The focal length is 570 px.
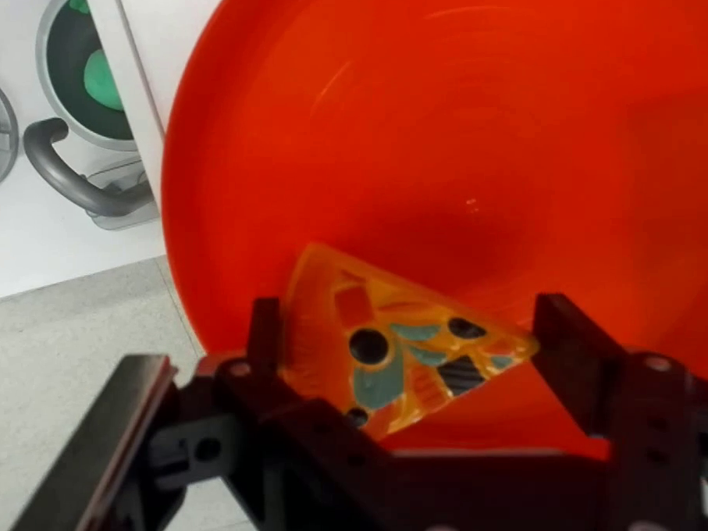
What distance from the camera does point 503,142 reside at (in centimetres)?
17.5

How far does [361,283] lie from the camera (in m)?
0.165

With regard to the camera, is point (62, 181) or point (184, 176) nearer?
point (184, 176)

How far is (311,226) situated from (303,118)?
1.33 inches

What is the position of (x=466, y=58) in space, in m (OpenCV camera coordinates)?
(0.032, -0.060, 0.168)

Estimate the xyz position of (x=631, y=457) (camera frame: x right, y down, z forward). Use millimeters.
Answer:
(41, 29, 89)

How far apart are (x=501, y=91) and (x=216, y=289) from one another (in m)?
0.106

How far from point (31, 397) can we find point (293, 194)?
116.4 cm

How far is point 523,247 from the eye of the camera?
0.603 ft

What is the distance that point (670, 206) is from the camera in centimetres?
17.4

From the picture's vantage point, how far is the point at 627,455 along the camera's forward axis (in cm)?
9.0

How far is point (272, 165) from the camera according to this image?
0.178 metres

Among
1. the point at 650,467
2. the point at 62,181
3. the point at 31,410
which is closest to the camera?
the point at 650,467

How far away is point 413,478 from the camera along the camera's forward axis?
0.080 metres

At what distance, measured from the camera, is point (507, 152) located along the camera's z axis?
17.6cm

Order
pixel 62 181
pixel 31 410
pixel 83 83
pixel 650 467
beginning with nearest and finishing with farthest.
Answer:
pixel 650 467 → pixel 62 181 → pixel 83 83 → pixel 31 410

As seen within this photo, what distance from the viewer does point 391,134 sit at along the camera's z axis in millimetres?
174

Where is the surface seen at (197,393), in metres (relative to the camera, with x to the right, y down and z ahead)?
(-0.032, 0.027, 0.116)

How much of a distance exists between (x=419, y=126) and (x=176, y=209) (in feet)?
0.252

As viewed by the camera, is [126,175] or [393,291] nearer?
[393,291]

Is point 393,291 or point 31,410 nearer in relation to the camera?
point 393,291

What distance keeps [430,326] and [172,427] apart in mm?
83

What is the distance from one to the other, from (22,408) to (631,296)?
1.242m
